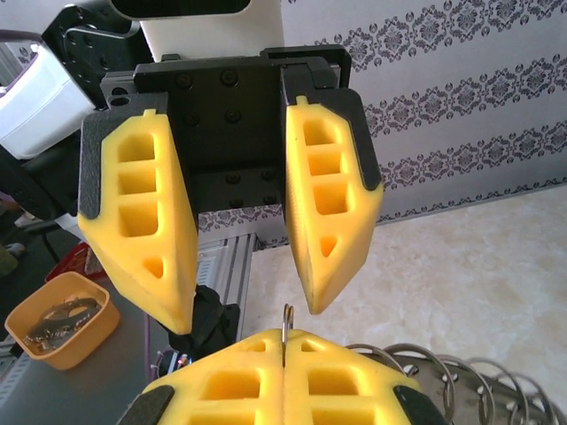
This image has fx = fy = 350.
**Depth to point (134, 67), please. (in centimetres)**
20.5 cm

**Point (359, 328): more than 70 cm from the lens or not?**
nope

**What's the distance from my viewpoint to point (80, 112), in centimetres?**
26.7 cm

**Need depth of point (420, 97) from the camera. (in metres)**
0.651 m

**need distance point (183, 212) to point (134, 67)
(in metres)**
0.138 m

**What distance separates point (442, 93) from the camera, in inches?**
25.4 in

